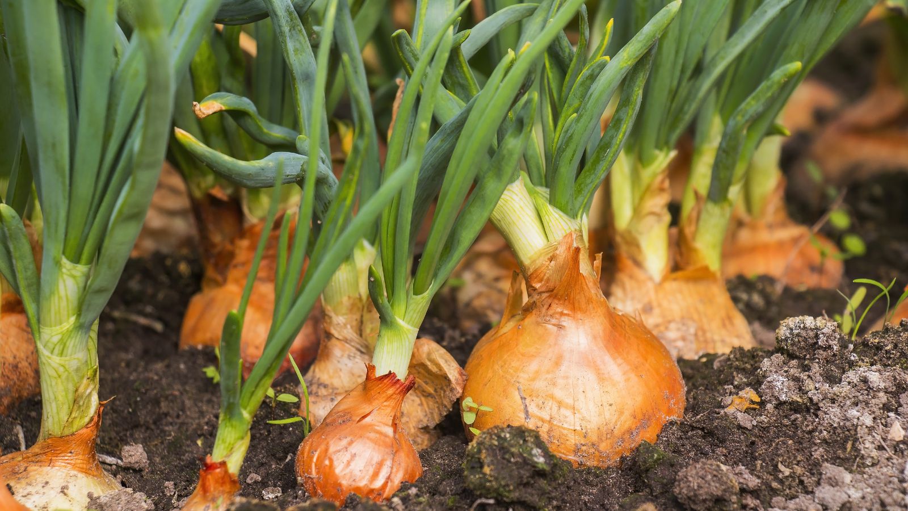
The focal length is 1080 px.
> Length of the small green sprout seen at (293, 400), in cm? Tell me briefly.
It measures roughly 3.0 centimetres.
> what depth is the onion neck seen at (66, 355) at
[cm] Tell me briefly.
It's about 35.9 centimetres away.
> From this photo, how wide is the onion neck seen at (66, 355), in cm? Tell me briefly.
I'd say 2.0 centimetres.
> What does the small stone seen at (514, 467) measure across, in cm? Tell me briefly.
3.2 centimetres
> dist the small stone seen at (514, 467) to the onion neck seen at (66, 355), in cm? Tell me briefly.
Roughly 15.3 centimetres.
